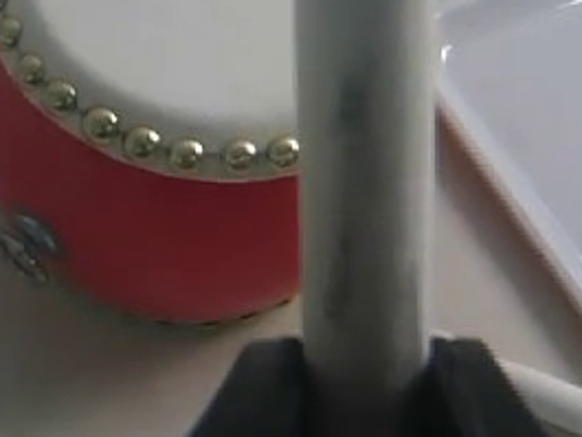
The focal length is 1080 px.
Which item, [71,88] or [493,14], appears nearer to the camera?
[71,88]

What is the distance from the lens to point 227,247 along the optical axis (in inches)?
11.51

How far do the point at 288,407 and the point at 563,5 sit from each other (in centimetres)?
38.4

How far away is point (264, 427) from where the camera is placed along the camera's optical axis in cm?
9.6

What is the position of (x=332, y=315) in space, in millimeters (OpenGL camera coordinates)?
(4, -9, -101)

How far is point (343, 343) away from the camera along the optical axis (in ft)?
0.333

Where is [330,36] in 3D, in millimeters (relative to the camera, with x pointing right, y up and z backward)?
(3, 15, -90)

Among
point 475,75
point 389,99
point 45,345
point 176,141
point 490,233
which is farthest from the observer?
point 475,75

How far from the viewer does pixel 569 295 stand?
0.375 m

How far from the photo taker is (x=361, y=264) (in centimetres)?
9.8

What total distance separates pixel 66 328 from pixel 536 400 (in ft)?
0.494

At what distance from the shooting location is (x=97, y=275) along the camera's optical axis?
308 millimetres

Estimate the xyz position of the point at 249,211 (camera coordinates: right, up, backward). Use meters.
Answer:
(-0.011, 0.002, -0.283)

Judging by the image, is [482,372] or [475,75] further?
[475,75]

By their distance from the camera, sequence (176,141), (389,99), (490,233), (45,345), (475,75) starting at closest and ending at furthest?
(389,99), (176,141), (45,345), (490,233), (475,75)

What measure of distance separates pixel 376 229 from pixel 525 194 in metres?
0.309

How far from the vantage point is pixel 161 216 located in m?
0.282

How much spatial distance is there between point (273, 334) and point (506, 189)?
10.4cm

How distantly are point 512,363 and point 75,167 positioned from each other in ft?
0.541

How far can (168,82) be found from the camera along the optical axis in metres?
0.271

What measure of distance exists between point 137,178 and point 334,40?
189 mm

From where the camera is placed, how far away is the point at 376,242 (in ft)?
0.318

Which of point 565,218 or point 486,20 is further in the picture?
point 486,20
